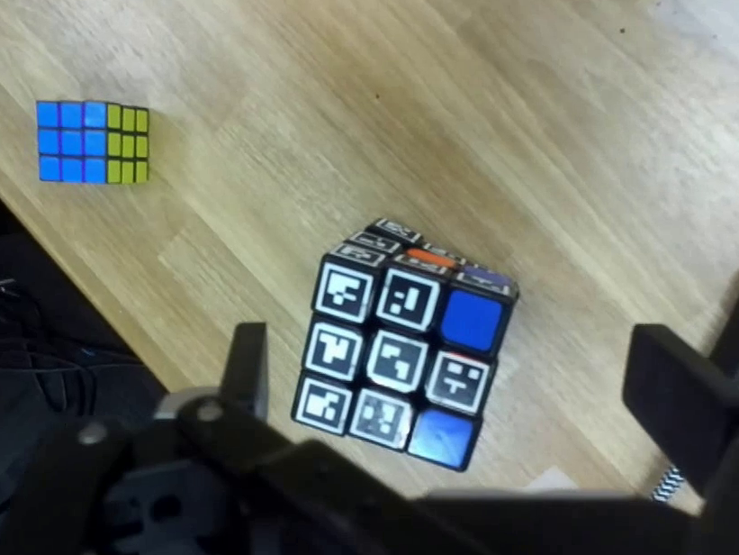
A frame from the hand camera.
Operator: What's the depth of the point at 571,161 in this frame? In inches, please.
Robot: 8.6 in.
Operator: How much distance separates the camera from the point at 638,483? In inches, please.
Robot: It's about 9.3 in away.
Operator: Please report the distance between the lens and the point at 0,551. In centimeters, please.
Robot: Close to 8.1 cm.
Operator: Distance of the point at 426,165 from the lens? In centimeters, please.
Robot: 22.9 cm from the camera.
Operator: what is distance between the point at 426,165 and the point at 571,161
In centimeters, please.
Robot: The distance is about 4.7 cm.
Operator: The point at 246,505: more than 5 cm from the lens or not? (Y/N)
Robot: Y
